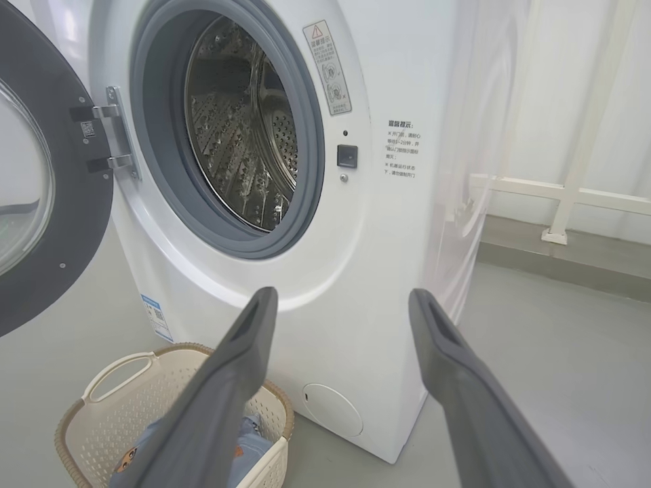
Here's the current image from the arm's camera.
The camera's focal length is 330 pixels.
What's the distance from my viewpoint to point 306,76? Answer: ~343 millimeters
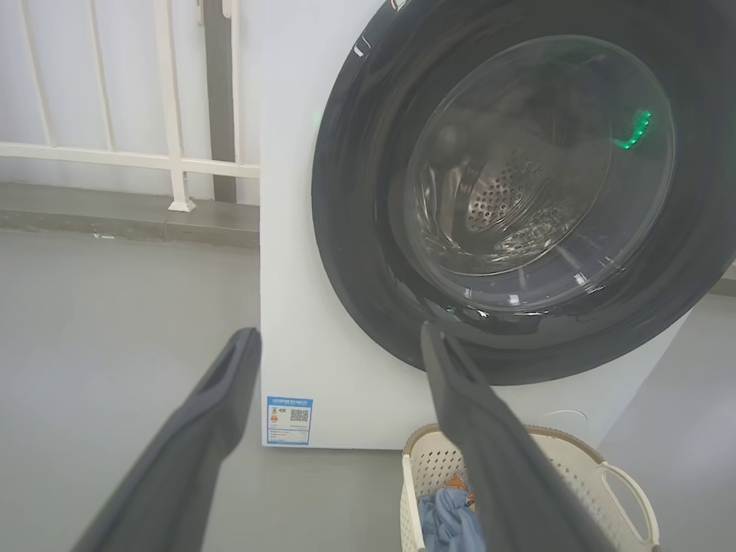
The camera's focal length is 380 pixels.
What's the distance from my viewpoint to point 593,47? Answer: ~373 millimeters
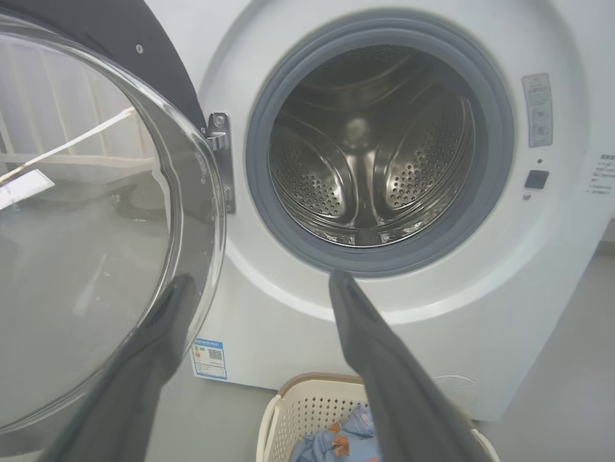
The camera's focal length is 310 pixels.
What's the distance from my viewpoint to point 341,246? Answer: ~523 millimeters
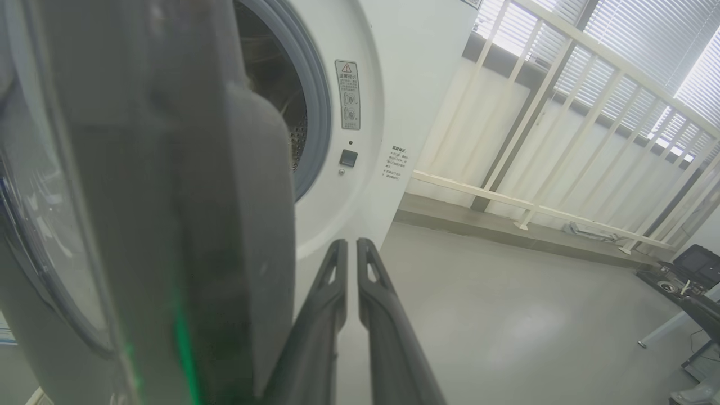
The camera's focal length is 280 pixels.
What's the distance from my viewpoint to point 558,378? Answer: ~818 millimeters
